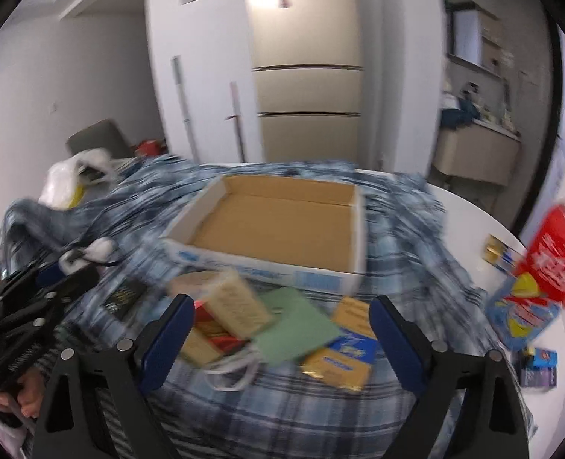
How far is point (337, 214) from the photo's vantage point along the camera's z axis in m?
0.356

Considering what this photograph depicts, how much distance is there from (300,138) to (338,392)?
1.163 m

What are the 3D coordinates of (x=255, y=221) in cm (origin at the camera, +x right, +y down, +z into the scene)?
(-4.1, -1.2, 35.3)

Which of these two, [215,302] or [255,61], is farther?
[255,61]

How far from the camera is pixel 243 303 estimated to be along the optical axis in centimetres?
17.8

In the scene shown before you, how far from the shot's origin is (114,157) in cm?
86.0

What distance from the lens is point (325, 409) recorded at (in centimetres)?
15.1

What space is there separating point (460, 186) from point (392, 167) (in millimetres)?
984

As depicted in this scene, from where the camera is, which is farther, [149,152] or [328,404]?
[149,152]

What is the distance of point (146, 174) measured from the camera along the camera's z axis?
18.46 inches

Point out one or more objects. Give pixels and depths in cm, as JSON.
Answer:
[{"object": "green cloth", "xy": [299, 330], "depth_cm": 19.0}, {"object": "beige sponge-like block", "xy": [237, 307], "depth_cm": 17.7}]

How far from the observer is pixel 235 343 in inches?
7.17

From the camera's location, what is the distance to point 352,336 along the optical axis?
0.615 feet

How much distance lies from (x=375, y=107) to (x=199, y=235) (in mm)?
1625

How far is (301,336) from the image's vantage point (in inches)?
7.20

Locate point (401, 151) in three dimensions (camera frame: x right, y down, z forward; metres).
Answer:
(0.698, -0.460, 1.177)

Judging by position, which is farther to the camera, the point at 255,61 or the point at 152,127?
the point at 152,127

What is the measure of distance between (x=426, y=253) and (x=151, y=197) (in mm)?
459
